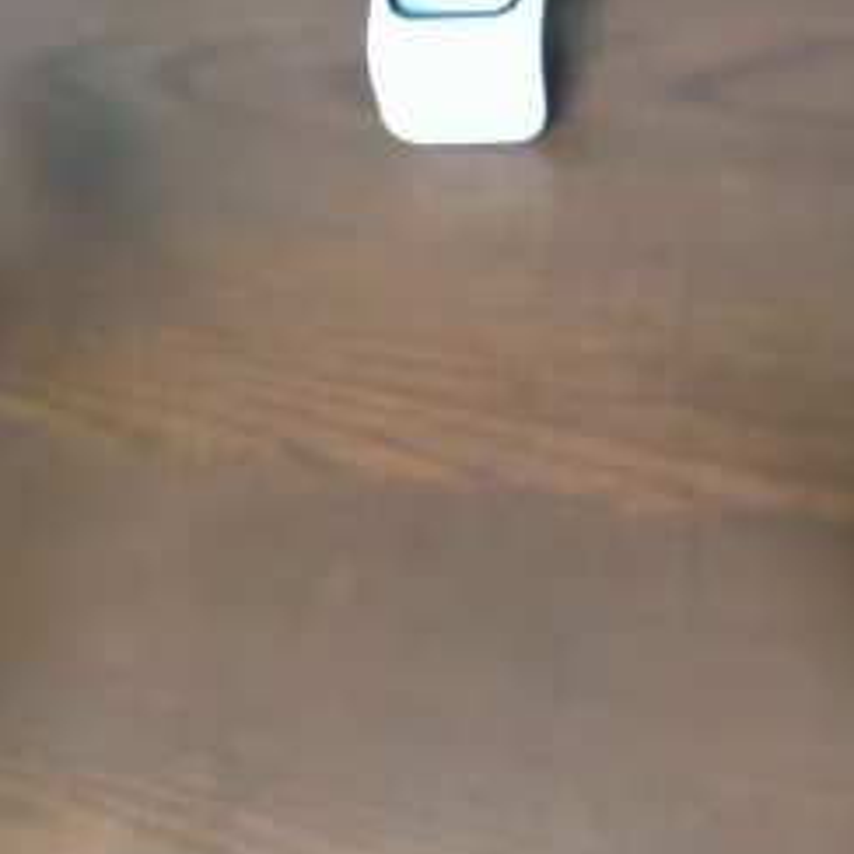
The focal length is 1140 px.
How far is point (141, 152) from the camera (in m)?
0.65
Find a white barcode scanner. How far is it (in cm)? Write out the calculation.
Position in the image: (463, 36)
Opposite edges: (372, 10), (547, 10)
Size in the image = 547 - 372 = 175 px
Real size ≈ 8.9 cm
Depth = focal length · real size / size in the image = 1140 · 8.9 / 175 = 58.0 cm
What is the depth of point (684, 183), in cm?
57.4
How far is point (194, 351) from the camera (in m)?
0.58
